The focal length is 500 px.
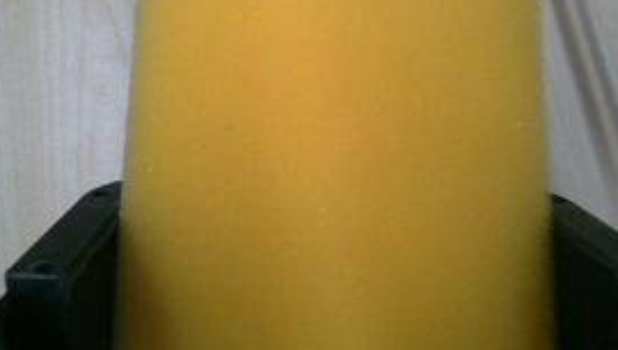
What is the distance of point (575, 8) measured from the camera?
0.17 metres

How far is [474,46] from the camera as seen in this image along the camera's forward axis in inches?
2.73

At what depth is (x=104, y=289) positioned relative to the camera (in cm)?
7.0

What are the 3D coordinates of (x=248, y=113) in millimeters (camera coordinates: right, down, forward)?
(-8, -8, 67)

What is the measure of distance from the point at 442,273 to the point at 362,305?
0.038ft

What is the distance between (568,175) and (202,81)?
0.13 m

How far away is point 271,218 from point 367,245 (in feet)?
0.04

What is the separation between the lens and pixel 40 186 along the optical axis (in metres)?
0.16

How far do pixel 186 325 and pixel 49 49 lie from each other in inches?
5.44

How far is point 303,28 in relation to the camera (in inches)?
2.66

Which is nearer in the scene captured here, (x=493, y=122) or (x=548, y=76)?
(x=493, y=122)

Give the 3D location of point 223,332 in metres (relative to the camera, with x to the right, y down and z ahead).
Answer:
(-0.012, 0.021, 0.066)

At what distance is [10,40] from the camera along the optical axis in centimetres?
16.5

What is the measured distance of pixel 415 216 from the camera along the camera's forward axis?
0.07 meters

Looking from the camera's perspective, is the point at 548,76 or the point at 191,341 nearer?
the point at 191,341

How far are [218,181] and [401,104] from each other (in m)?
0.03

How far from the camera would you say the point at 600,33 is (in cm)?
16.5

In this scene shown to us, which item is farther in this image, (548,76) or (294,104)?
(548,76)

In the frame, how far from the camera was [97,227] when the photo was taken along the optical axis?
0.236 ft

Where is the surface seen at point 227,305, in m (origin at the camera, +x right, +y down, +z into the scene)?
(-0.011, 0.017, 0.066)

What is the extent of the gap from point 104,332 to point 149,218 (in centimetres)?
1.9
